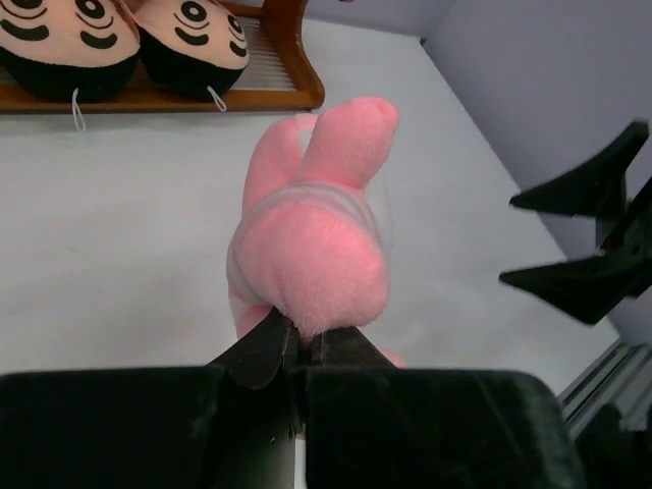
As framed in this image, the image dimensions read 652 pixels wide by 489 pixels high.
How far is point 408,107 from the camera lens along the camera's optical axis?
68.3 centimetres

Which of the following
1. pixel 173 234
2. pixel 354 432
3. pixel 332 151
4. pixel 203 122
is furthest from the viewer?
pixel 203 122

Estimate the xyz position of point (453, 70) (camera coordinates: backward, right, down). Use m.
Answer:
(-0.852, 0.269, -0.387)

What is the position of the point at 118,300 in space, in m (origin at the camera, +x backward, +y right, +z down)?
(-0.326, -0.173, 0.041)

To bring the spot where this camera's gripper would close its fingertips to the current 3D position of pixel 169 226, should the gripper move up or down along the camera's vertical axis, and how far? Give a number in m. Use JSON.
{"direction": "up", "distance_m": 0.039}

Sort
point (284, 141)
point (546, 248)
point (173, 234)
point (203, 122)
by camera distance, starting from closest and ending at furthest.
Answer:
point (284, 141) < point (173, 234) < point (203, 122) < point (546, 248)

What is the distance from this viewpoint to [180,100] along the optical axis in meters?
0.429

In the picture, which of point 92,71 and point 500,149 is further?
point 500,149

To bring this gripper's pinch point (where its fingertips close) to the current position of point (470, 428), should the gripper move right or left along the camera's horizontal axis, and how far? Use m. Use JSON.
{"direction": "right", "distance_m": 0.017}

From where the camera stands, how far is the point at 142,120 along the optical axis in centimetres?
42.0

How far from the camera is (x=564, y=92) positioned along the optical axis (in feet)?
2.288

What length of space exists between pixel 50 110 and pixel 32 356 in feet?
0.752

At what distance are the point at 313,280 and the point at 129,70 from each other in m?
0.360

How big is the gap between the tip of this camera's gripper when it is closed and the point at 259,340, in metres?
0.058

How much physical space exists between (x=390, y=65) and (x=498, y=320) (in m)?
0.488

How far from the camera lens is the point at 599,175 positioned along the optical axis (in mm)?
336

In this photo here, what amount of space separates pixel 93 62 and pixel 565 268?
16.25 inches

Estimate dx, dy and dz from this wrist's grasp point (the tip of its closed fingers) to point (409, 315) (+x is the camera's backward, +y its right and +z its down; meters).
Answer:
(-0.314, 0.099, 0.059)

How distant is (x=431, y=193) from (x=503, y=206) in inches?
6.49

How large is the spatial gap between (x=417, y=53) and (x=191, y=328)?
72.0 cm

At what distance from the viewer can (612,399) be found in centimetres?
56.5

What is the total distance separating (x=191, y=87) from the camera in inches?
15.86

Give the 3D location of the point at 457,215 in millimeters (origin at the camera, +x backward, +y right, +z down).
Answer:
(-601, 195, -53)

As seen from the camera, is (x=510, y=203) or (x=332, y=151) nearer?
(x=332, y=151)

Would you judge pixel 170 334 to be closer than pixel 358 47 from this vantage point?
Yes

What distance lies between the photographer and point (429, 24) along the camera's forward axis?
84.5cm

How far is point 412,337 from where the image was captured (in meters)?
0.450
